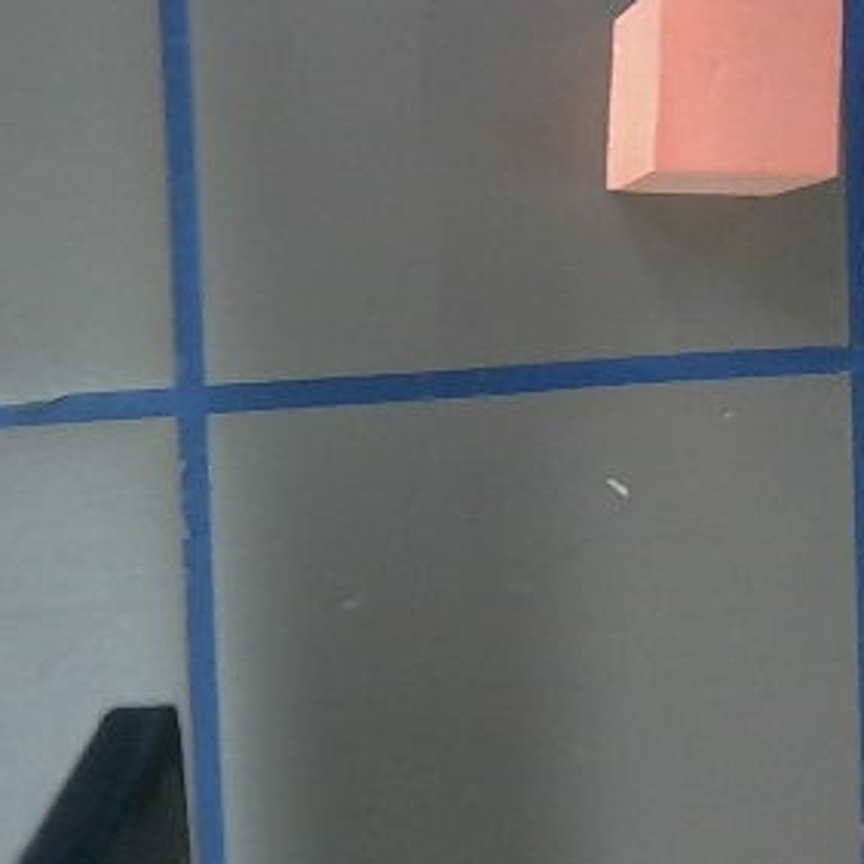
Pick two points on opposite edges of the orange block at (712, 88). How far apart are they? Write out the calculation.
Actual span ≈ 7.5 cm
Endpoints: (613, 85), (836, 93)
Span in the image = sqrt((836 - 613)^2 + (93 - 85)^2) = 223 px
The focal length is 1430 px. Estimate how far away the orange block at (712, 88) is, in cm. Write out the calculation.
Depth = focal length * actual span / span in the image = 1430 * 7.5 / 223 = 48.1 cm
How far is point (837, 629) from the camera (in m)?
0.53
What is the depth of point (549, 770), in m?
0.51
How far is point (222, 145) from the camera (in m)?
0.48
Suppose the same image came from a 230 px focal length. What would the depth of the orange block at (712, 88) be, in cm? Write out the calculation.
Depth = focal length * actual span / span in the image = 230 * 7.5 / 223 = 7.7 cm
